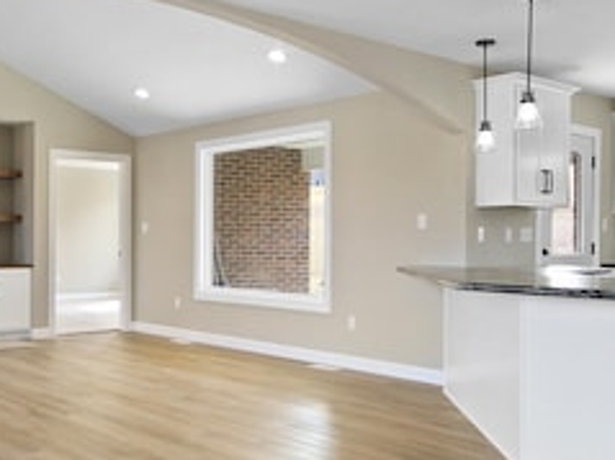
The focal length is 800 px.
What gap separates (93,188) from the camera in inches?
530

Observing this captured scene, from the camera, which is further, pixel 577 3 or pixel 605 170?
pixel 605 170

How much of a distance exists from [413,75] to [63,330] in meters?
5.34

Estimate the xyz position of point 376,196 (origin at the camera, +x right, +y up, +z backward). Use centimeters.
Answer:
(54, 28, -685)

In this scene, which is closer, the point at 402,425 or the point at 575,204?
the point at 402,425

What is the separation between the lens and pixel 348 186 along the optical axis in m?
7.06

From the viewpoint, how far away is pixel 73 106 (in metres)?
8.75

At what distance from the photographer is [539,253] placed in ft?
22.9

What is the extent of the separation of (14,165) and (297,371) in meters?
4.30

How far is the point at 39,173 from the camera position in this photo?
8.46 m

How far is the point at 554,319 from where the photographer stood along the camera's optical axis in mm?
4018

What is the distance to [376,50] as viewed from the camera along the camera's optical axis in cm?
541

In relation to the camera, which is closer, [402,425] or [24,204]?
[402,425]

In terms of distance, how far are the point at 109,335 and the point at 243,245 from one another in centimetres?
187

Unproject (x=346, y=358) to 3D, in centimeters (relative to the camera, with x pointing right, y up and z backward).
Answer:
(30, -111, -704)

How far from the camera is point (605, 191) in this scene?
788cm

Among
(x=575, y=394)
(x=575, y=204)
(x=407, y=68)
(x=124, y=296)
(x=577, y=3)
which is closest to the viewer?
(x=575, y=394)

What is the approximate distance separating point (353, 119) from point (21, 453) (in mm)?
4145

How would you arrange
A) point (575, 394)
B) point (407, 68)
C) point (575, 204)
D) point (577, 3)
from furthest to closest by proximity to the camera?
point (575, 204) → point (407, 68) → point (577, 3) → point (575, 394)

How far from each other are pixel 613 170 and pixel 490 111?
7.55 ft

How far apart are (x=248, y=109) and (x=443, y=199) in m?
2.37

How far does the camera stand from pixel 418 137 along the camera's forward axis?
21.5 feet

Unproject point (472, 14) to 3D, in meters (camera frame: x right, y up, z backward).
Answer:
(0.92, 1.25, -4.82)
